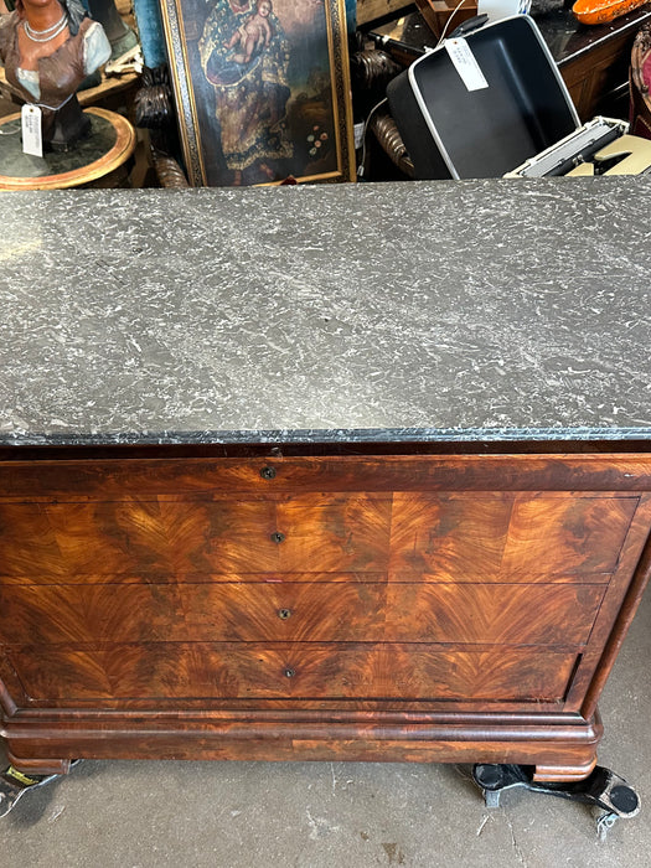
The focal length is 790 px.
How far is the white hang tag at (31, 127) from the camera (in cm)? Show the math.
Edge pixels: (30, 104), (32, 155)
Actual size ≈ 14.9 cm
Size in the image = sqrt((32 - 30)^2 + (155 - 104)^2) = 51 px
Depth = focal length * actual size / size in the image = 790 * 14.9 / 51 = 230.8 cm
